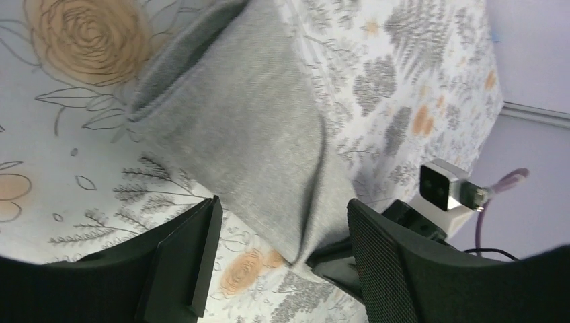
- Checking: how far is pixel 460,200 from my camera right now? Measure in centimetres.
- 27.6 centimetres
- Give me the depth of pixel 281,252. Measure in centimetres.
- 23.2 centimetres
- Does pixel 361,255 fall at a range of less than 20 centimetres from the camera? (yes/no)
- Yes
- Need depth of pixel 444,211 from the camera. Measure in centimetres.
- 28.3 centimetres
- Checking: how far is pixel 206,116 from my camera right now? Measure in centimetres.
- 14.3 centimetres
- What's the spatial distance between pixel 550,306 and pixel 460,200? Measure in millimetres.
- 273 millimetres
